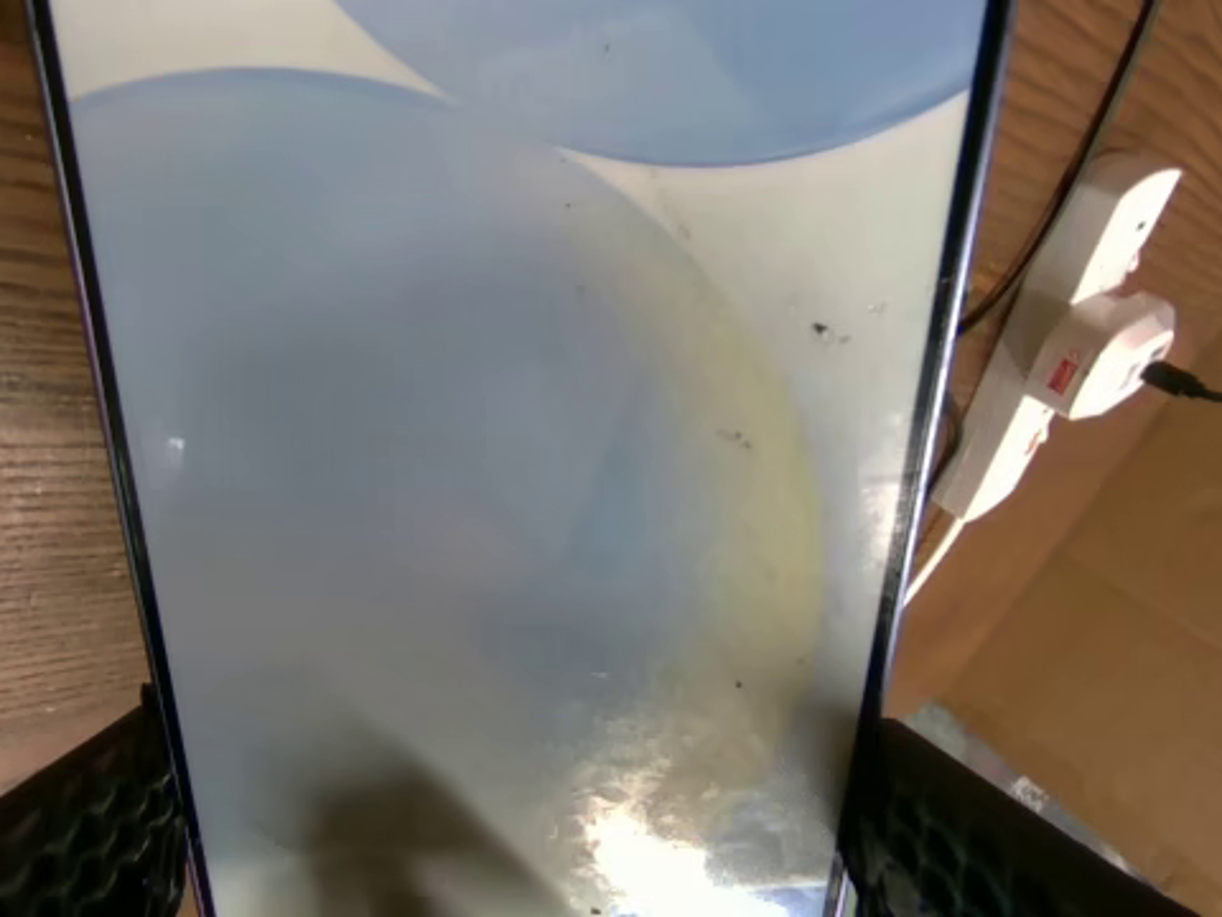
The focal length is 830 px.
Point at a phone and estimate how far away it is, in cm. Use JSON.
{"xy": [520, 255], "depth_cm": 6.7}
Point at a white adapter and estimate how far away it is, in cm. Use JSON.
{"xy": [1080, 340], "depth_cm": 37.4}
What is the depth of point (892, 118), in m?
0.064
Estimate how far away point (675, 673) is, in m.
0.082
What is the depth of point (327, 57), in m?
0.062
